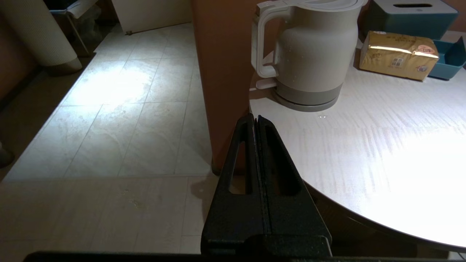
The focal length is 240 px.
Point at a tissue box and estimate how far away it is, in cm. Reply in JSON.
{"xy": [398, 55], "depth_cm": 49.2}
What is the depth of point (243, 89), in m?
0.81
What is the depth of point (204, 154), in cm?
124.9
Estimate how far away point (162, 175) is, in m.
1.17
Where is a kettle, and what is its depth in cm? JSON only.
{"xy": [318, 37], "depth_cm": 36.3}
